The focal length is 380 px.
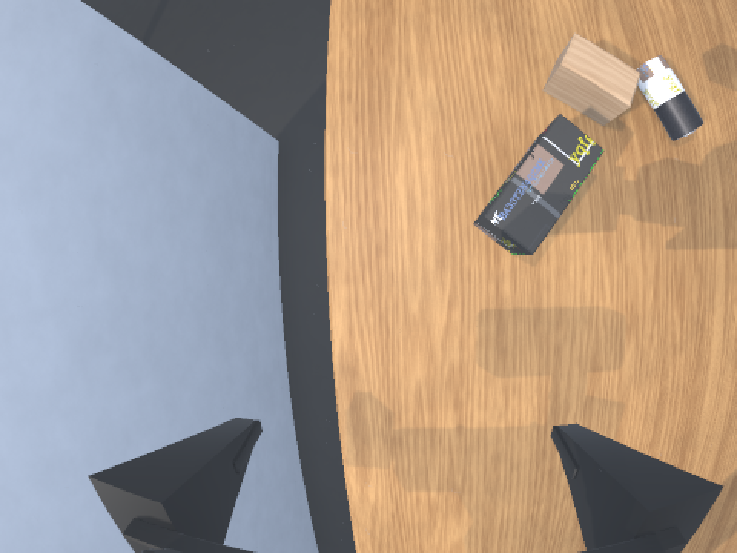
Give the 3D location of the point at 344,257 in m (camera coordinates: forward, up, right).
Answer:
(0.209, 0.011, -0.013)

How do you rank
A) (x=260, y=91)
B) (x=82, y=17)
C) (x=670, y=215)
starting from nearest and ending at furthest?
(x=670, y=215)
(x=82, y=17)
(x=260, y=91)

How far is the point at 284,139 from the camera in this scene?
3.344 ft

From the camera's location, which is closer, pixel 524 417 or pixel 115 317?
pixel 524 417

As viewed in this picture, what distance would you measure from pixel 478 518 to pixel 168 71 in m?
0.718

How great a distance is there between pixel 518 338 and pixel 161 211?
55.9 cm

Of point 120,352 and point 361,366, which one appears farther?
point 120,352

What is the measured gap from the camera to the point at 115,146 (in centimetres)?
42.3

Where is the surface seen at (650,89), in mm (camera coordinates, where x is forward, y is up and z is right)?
(158, 113, 164)

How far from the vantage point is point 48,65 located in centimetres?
27.7

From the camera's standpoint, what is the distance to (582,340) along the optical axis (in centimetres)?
19.0

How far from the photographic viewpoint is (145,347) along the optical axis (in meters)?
0.490

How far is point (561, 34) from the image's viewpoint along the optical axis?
0.180 meters

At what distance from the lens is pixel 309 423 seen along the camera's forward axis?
3.472 feet

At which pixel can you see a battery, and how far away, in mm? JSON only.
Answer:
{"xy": [668, 99], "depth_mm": 151}

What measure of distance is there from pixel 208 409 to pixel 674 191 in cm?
74.4

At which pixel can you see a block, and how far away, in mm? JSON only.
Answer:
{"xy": [591, 80], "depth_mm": 147}

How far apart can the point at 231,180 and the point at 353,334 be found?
0.672 meters

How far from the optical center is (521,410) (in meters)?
0.198

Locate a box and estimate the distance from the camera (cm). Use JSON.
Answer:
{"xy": [539, 188], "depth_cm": 14.9}
